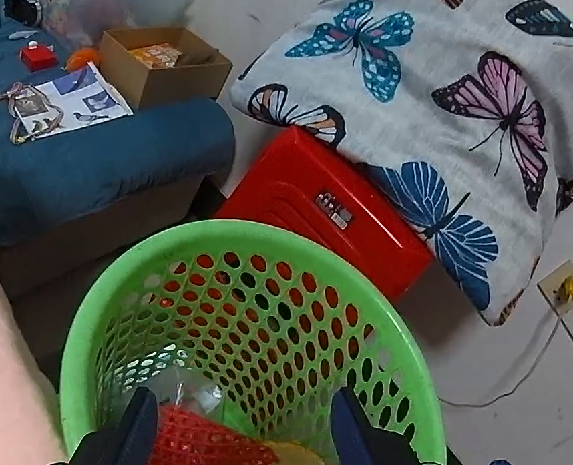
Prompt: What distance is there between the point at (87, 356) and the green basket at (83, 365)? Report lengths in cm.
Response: 0.6 cm

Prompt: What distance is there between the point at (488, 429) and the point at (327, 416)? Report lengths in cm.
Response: 73.2 cm

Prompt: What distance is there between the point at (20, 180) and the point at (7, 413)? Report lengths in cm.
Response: 58.7 cm

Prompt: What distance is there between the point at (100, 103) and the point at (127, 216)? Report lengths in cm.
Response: 25.9 cm

